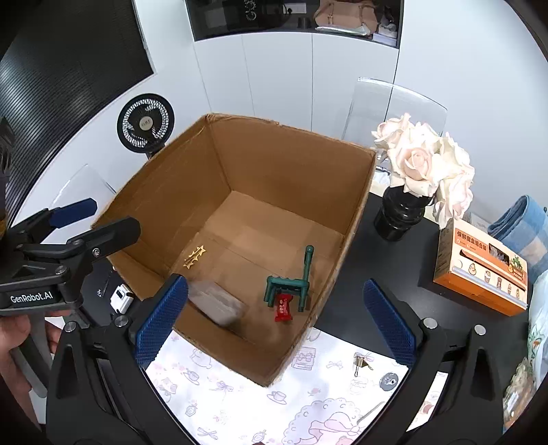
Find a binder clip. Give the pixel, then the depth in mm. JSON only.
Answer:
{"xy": [362, 362], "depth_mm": 278}

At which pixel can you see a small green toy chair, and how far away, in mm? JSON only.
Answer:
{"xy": [291, 282], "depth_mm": 299}

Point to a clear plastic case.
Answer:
(217, 303)

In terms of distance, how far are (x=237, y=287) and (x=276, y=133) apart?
0.269m

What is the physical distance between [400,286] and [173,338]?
1.491 ft

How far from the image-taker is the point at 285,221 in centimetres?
43.5

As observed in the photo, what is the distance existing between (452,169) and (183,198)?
0.455 metres

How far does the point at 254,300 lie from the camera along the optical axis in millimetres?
349

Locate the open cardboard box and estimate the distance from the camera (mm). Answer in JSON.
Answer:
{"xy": [291, 164], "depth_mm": 328}

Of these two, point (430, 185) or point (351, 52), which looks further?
point (351, 52)

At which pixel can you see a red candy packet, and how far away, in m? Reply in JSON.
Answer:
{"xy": [283, 307], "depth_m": 0.327}

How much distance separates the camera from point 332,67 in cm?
85.1

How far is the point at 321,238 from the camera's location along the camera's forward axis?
407 mm

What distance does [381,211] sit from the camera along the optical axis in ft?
1.294

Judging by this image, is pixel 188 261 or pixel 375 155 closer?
pixel 375 155

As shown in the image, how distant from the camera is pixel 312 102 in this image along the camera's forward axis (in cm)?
108.3

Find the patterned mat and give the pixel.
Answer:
[301, 404]

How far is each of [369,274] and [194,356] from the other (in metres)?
0.368

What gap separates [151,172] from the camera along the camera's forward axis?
28.3cm

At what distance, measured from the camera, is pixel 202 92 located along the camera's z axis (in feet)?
4.440

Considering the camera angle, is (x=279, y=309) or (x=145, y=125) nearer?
(x=279, y=309)

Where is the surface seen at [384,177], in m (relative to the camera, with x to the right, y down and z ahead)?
(0.491, -0.173, 0.841)

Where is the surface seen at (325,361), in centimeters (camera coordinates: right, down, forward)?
(8.6, 24.7, 29.0)
